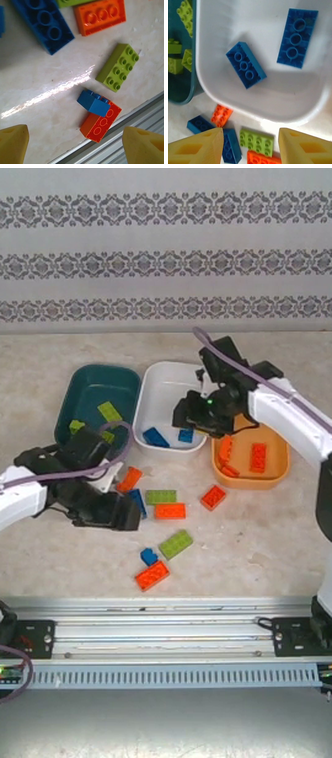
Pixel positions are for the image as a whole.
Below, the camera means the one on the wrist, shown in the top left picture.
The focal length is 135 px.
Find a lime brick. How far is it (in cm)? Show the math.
Position in the image: (118, 67)
Edge pixels: (106, 85), (131, 46)
Size in the image = √((131 - 106)² + (85 - 46)²) = 46 px
True size ≈ 6.2 cm
Depth = focal length × true size / size in the image = 135 × 6.2 / 46 = 18.2 cm
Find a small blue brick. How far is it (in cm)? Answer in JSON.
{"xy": [93, 103], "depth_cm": 16.8}
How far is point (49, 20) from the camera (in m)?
0.129
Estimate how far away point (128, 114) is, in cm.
25.5
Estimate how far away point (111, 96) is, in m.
0.221
